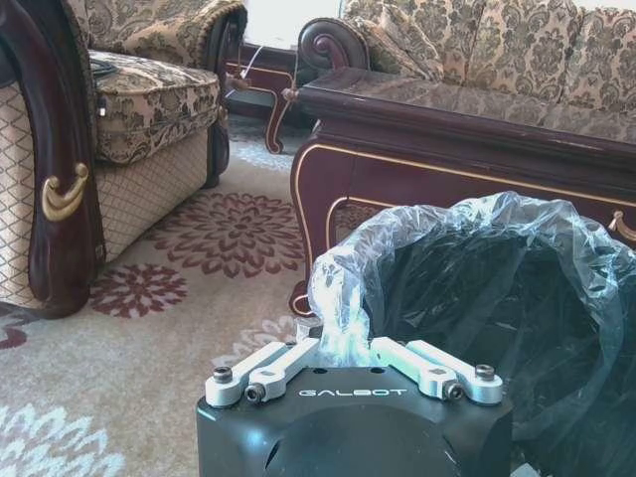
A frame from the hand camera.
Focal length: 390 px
<question>Which object, the point at 606,70 or the point at 20,200, has more distance to the camera?</question>
<answer>The point at 606,70</answer>
<question>Which object, the point at 180,353 or the point at 192,67, has more distance to the camera?</question>
<answer>The point at 192,67</answer>
<question>Which object, the point at 103,77 or the point at 363,60, has more distance to the camera?</question>
<answer>The point at 363,60</answer>
<question>Give me the direct distance from the point at 180,353 to the point at 606,70. Give it in meters.</question>
<answer>2.443 metres</answer>
